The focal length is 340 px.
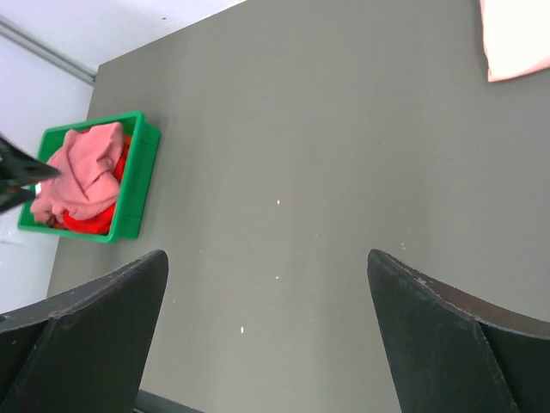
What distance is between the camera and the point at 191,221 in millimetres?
570

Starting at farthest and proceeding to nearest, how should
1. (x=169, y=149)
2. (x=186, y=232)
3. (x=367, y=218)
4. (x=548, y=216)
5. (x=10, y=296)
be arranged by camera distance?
(x=10, y=296) → (x=169, y=149) → (x=186, y=232) → (x=367, y=218) → (x=548, y=216)

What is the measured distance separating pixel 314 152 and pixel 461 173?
0.189 metres

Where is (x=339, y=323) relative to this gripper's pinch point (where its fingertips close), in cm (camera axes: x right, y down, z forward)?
(8.2, 11.7, 25.4)

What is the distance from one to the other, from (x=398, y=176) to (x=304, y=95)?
199 millimetres

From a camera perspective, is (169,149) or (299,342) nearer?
(299,342)

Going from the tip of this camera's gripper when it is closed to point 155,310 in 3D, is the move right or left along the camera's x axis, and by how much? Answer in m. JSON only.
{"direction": "left", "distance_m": 0.044}

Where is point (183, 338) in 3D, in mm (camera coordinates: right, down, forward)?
(-142, 200, 520)

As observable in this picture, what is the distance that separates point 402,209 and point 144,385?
0.482m

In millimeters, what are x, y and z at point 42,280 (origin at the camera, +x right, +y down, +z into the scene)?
(-566, 174, 811)

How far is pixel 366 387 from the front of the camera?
0.371 meters

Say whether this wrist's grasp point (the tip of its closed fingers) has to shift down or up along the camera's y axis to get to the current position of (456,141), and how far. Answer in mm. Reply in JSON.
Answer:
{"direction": "up", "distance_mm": 98}

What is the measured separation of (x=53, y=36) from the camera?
30.98 inches

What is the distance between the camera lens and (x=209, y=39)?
66.4cm

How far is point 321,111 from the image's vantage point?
0.486 meters

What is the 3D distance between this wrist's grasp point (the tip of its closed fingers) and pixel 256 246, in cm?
34.3

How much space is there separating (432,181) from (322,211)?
0.138 meters

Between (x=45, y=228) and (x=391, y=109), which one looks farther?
(x=45, y=228)

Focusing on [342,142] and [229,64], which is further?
[229,64]

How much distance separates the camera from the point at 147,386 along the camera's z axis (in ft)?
1.758

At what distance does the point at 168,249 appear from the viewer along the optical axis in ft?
1.910

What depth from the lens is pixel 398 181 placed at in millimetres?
406

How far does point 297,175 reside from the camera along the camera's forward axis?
18.99 inches

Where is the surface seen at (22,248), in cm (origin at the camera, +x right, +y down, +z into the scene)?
(-59.1, 9.1, 78.0)

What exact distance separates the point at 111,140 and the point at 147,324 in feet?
1.862

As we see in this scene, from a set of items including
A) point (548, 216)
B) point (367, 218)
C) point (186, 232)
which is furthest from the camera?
point (186, 232)

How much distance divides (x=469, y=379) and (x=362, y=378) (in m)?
0.343
